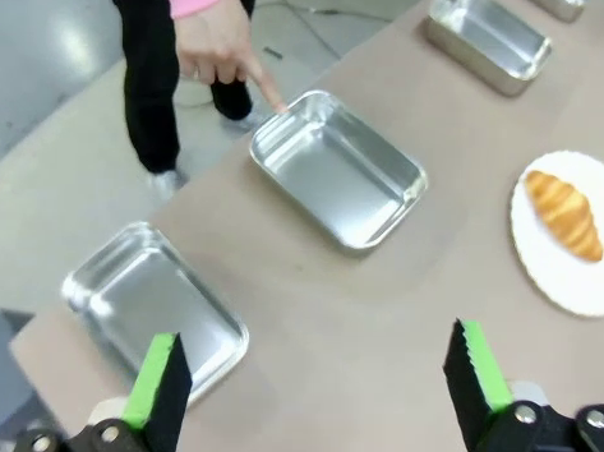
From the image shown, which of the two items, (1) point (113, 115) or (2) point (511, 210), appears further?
(1) point (113, 115)

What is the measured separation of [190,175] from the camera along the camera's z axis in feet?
5.214

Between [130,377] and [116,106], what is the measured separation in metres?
1.533

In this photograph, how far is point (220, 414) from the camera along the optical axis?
45.5 cm

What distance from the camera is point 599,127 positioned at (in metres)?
0.605

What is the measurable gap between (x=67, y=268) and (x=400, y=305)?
4.392 feet

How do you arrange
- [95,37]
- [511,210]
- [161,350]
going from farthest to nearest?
[95,37]
[511,210]
[161,350]

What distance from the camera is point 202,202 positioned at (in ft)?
1.780

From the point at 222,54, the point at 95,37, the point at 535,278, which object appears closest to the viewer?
the point at 222,54

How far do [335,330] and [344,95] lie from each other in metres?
0.312

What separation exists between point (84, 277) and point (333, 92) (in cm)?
39.3

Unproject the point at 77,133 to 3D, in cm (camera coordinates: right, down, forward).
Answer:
(-88.8, -36.5, 166.3)

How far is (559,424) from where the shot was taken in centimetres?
9.1

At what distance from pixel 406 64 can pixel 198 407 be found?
0.529 m

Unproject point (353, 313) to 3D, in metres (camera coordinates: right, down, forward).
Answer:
(0.056, 0.096, 0.499)

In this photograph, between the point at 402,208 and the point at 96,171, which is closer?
the point at 402,208

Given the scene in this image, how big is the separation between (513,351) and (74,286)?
492 millimetres

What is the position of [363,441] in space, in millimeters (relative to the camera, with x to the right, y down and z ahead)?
(66, 225, 448)

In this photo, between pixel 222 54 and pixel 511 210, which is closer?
pixel 222 54

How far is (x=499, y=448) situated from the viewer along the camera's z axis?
8.2 centimetres

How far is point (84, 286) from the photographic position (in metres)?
0.463

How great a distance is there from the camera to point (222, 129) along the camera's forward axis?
5.449ft

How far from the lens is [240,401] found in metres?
0.461
